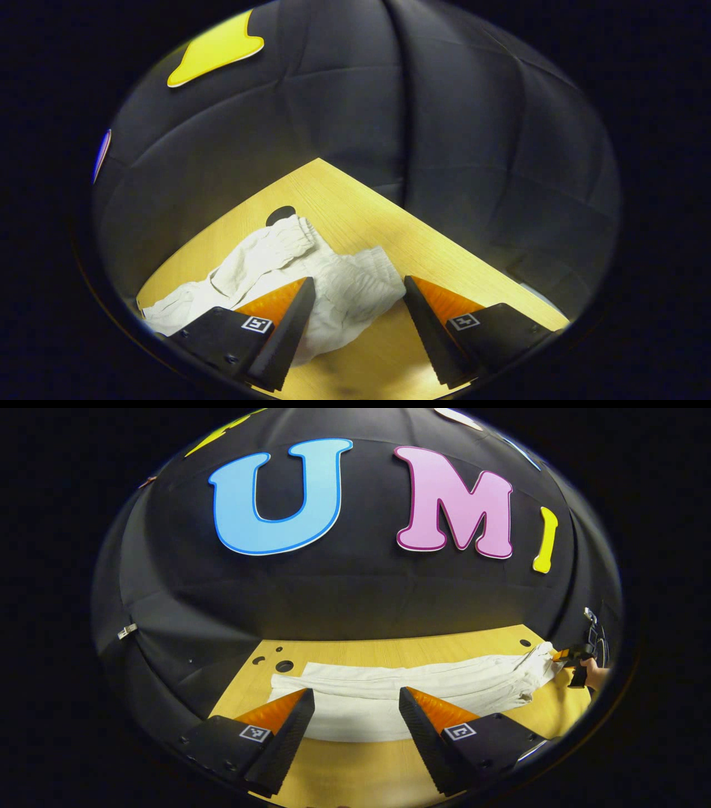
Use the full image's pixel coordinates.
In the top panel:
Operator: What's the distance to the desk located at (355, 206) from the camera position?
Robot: 25.0 cm.
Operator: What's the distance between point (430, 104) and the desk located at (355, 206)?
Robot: 30.6 cm.
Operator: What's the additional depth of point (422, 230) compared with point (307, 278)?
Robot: 5.2 cm.
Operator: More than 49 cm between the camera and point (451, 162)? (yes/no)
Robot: No.
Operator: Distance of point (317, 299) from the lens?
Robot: 13.0 cm.
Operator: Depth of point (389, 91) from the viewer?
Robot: 32.4 cm.
